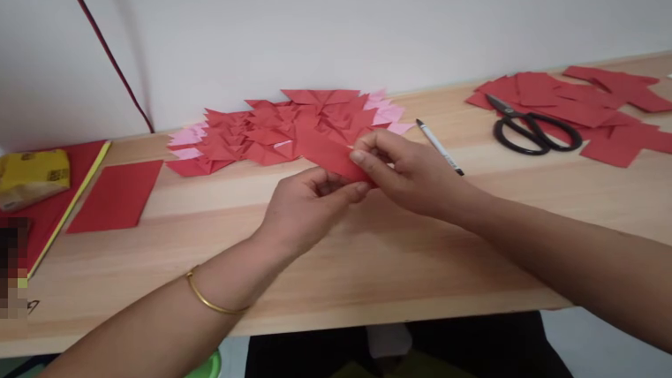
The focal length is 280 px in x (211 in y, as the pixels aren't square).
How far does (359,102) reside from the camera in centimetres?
42.6

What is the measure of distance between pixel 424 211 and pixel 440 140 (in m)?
0.196

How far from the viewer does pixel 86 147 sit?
0.439 m

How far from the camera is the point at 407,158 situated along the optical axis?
0.825ft

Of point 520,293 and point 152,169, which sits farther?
point 152,169

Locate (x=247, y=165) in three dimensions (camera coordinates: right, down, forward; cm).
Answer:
(-13.0, -4.6, 39.5)

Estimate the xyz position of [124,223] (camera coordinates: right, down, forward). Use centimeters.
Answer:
(-28.5, 6.3, 35.4)

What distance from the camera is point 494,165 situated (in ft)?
1.219

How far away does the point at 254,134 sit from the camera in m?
0.399

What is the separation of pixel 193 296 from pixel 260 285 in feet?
0.181

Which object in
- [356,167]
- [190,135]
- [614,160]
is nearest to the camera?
[356,167]

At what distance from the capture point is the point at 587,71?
0.461 m

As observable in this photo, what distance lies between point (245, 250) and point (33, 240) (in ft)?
1.153

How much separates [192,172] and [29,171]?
0.262 m

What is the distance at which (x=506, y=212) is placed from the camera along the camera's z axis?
0.818ft

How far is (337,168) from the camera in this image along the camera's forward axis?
0.910 ft

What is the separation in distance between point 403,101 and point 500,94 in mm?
141

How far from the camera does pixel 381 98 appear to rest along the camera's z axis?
456mm

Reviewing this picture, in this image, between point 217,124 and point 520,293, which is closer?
point 520,293

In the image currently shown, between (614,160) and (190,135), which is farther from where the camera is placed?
(190,135)

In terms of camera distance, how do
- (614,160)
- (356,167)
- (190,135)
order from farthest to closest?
(190,135)
(614,160)
(356,167)

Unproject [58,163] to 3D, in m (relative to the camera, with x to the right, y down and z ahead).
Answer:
(-0.463, -0.052, 0.401)

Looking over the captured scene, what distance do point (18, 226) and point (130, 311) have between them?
31.7cm
